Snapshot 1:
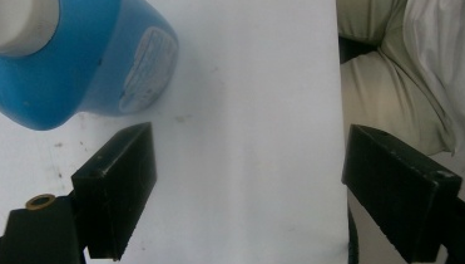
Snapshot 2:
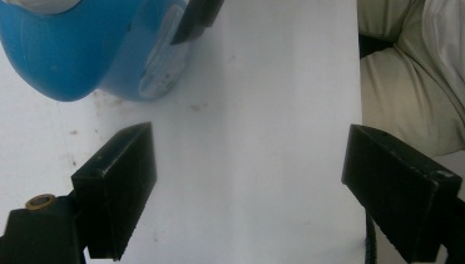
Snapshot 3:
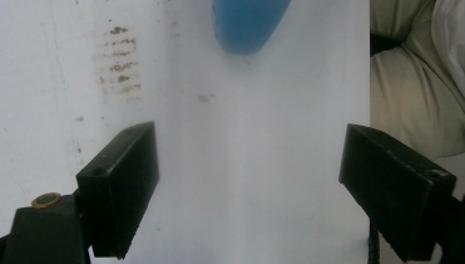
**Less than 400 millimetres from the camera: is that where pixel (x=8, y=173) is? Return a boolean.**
true

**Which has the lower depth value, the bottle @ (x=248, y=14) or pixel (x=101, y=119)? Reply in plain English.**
The bottle @ (x=248, y=14) is in front.

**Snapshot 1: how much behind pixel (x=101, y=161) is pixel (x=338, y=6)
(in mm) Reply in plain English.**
Approximately 334 millimetres.

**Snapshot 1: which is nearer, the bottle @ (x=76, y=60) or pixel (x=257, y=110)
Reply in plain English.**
Pretty sure it's the bottle @ (x=76, y=60).

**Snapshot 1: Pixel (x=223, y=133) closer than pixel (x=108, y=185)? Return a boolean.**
false

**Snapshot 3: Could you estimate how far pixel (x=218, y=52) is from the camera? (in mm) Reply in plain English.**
Somewhere near 260 millimetres.

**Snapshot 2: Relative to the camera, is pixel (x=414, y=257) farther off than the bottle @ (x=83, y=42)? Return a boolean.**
false

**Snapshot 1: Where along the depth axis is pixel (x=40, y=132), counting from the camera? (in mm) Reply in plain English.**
Depth: 265 millimetres.

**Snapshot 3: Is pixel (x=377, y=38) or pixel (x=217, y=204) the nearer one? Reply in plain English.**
It looks like pixel (x=217, y=204) is nearer.

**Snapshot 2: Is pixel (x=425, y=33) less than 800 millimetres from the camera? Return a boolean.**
true

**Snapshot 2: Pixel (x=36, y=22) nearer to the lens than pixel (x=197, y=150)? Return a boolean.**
true

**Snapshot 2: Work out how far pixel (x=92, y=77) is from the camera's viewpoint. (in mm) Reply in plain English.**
About 109 millimetres.

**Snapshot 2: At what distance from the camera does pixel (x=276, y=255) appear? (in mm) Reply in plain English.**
That's 289 millimetres.

